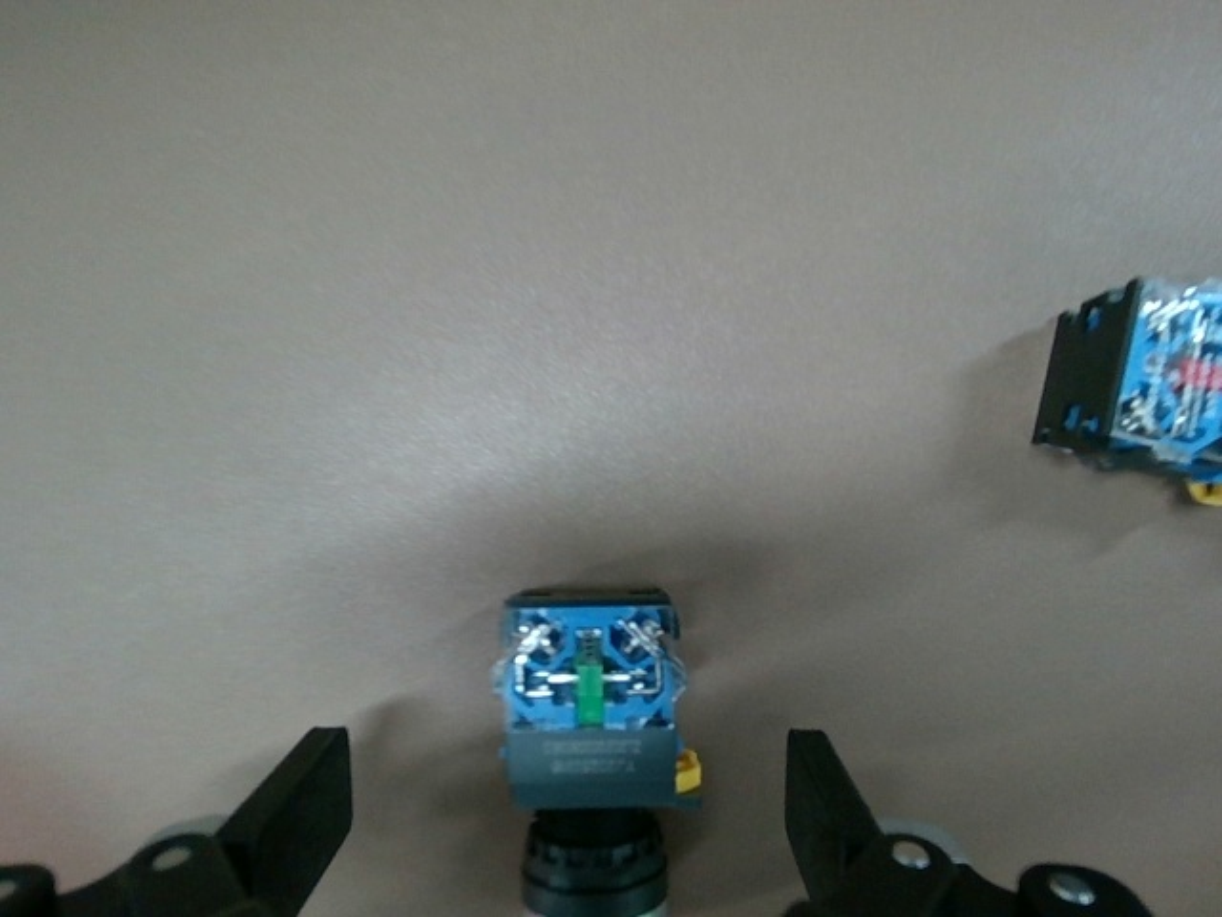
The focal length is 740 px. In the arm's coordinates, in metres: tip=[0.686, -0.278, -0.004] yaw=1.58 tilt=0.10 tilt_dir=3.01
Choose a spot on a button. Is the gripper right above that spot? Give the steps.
Button: pixel (589, 734)
Going straight down, the gripper lands at: (570, 746)
Error right in the picture ≈ 0.005 m
Error up in the picture ≈ 0.009 m
Picture right, in the arm's axes = (cos(yaw), sin(yaw)) = (cos(1.58), sin(1.58)) = (-0.009, 1.000)
Picture up, in the arm's axes = (-sin(yaw), cos(yaw)) = (-1.000, -0.009)
Move = error right * picture right + error up * picture up = 0.005 * (-0.009, 1.000) + 0.009 * (-1.000, -0.009) = (-0.009, 0.005) m
Target = tip + move = (0.686, -0.278) + (-0.009, 0.005) = (0.677, -0.273) m
Length of the move = sqrt((-0.009)^2 + 0.005^2) = 0.010 m
Lined up (within 0.02 m)? 0.010 < 0.02, so yes
